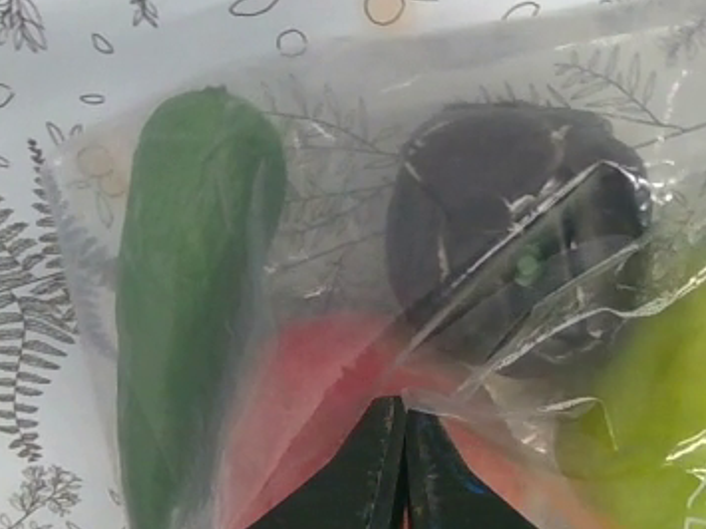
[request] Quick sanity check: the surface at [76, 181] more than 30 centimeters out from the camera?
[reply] No
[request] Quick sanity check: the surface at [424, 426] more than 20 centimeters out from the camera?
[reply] No
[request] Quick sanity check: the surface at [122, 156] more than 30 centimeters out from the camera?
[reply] No
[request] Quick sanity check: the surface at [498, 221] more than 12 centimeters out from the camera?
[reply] Yes
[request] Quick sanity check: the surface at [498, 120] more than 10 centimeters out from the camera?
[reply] Yes
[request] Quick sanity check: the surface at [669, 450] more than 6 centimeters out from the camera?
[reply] Yes
